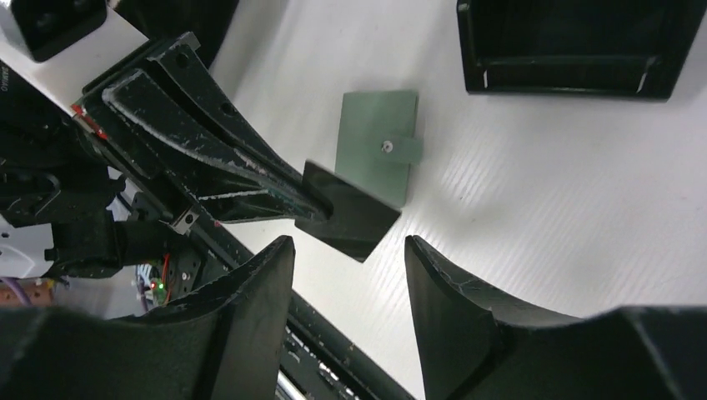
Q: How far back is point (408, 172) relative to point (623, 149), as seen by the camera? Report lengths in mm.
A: 80 mm.
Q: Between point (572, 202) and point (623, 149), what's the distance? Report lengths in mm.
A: 46 mm.
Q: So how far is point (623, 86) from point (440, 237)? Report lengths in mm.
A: 160 mm.
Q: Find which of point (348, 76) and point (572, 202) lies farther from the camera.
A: Point (348, 76).
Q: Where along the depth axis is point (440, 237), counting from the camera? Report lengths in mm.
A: 304 mm.
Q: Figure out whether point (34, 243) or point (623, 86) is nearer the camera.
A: Point (623, 86).
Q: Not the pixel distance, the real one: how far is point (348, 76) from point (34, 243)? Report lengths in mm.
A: 367 mm.
